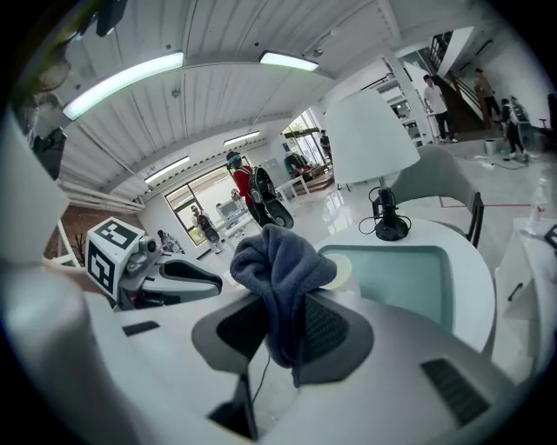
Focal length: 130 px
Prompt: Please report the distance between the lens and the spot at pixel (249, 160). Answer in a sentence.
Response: The distance between the lens and the spot at pixel (249, 160) is 4.49 metres.

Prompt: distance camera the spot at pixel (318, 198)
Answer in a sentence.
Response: The range from the camera to the spot at pixel (318, 198) is 3.28 metres.

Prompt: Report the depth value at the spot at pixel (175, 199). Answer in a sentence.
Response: The camera's distance to the spot at pixel (175, 199) comes out to 3.68 metres.

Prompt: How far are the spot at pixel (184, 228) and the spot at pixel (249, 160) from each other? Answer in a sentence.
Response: The straight-line distance between the spot at pixel (184, 228) and the spot at pixel (249, 160) is 3.28 metres.

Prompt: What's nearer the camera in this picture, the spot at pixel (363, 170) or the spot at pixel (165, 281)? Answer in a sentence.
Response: Of the spot at pixel (363, 170) and the spot at pixel (165, 281), the lower depth value goes to the spot at pixel (165, 281).

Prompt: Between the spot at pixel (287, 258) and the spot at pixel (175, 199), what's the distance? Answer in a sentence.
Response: The straight-line distance between the spot at pixel (287, 258) and the spot at pixel (175, 199) is 5.13 metres.

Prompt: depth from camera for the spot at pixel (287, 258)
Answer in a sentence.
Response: The distance from the camera to the spot at pixel (287, 258) is 0.10 metres.

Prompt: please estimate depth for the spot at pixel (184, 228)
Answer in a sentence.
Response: The spot at pixel (184, 228) is at a depth of 3.82 metres.

